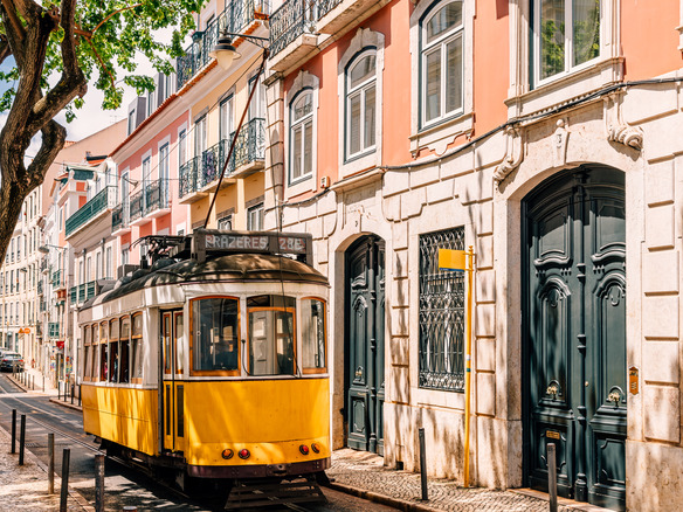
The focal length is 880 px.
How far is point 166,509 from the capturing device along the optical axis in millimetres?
10763

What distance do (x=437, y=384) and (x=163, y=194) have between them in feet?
54.9

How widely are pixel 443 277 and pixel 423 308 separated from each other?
0.70 m

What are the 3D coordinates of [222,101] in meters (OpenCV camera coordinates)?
(-3.06, -3.99, 22.71)

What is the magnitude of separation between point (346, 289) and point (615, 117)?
25.0 feet

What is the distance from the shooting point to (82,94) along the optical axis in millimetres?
10105

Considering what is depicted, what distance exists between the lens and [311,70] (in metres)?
17.9

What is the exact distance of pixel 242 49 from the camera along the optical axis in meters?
20.8

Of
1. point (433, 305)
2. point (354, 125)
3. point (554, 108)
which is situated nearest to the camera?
point (554, 108)

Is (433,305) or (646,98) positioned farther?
(433,305)

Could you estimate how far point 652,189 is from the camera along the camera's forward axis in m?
9.40

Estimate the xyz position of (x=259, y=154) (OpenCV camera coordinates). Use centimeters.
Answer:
(-187, -229, 1997)

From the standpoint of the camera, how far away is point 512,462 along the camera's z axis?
1136 centimetres

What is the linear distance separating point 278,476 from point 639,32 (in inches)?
256

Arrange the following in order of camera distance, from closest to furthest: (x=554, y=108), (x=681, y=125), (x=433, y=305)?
(x=681, y=125) < (x=554, y=108) < (x=433, y=305)

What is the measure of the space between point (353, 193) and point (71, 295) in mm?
32776

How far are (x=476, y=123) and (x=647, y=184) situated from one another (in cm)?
352

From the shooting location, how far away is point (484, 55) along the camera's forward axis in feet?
40.4

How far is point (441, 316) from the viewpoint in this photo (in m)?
13.2

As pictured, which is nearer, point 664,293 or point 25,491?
point 664,293

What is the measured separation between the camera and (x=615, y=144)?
32.5ft

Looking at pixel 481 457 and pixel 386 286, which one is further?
pixel 386 286

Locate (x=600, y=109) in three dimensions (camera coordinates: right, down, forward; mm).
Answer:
(2995, -1697, 10192)
